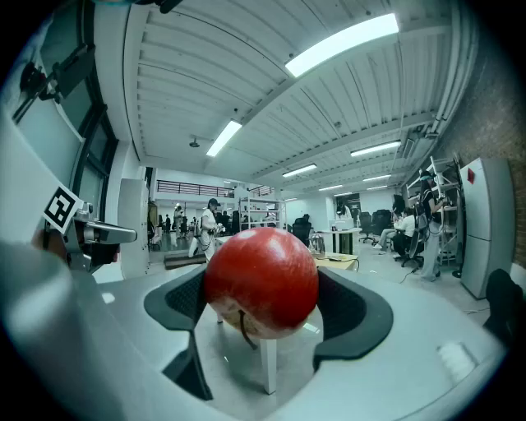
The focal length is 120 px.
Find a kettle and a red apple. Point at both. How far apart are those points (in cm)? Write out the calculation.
Kettle: at (316, 242), depth ≈ 100.4 cm
Red apple: at (261, 274), depth ≈ 7.5 cm
Offset in the image plane ≈ 53.4 cm
Depth offset = 100.4 - 7.5 = 92.9 cm
Total distance = sqrt(offset in the image plane^2 + depth offset^2) = sqrt(53.4^2 + 92.9^2) = 107.2 cm
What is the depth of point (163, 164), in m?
2.743
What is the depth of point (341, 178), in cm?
468.2
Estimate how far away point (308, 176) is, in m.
4.678
